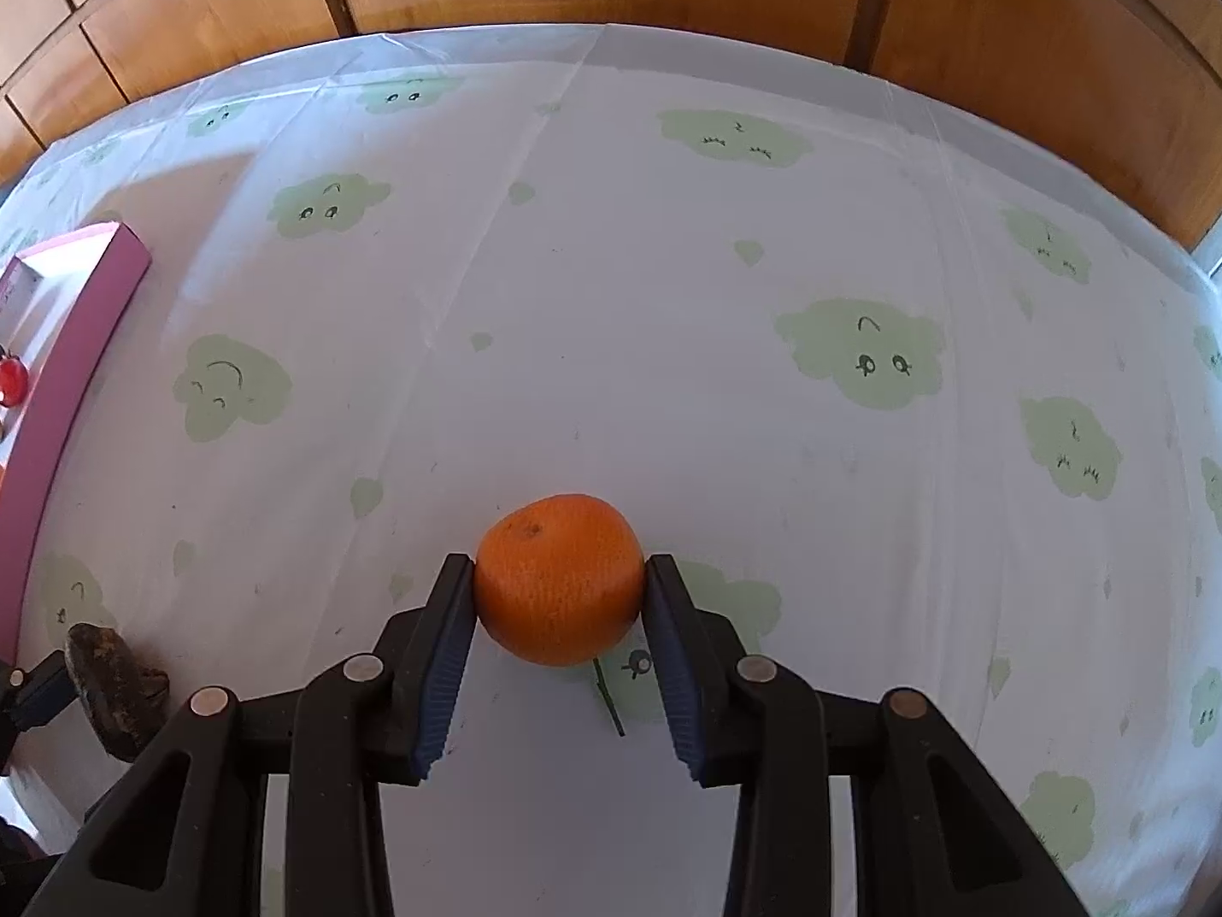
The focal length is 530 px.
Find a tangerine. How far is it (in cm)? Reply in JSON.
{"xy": [561, 566], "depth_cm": 10.3}
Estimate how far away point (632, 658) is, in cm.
12.9
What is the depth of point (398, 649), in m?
0.085
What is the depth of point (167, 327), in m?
0.195
